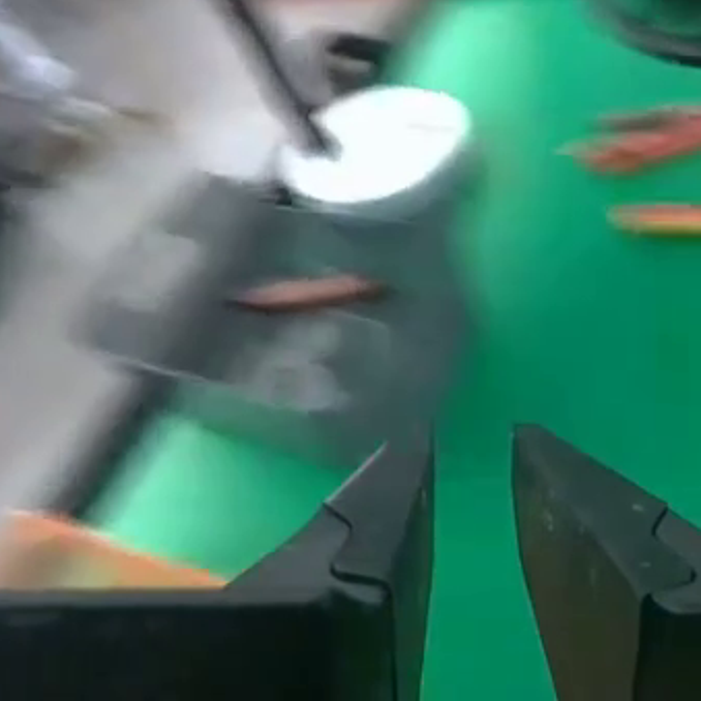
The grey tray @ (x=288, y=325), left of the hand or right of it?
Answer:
Left
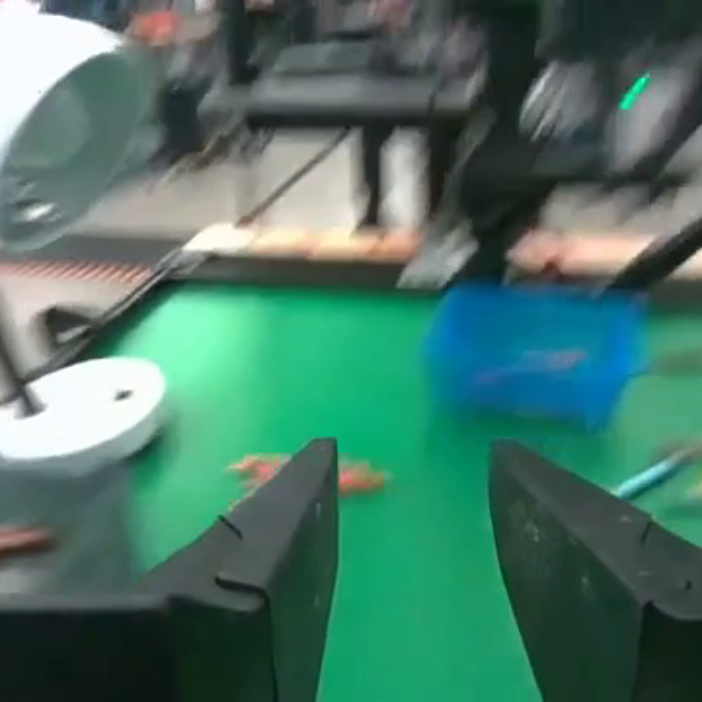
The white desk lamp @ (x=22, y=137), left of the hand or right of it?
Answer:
Left
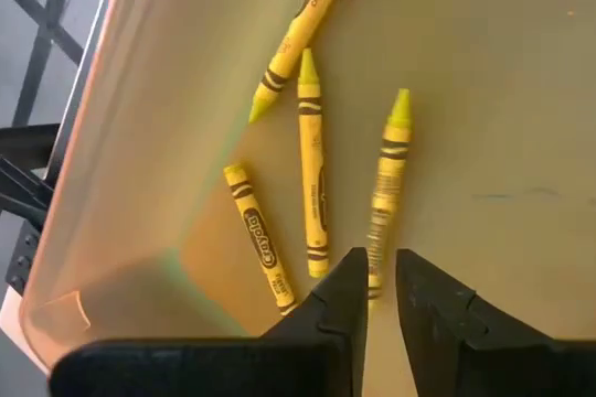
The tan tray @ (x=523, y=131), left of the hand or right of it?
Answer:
Right
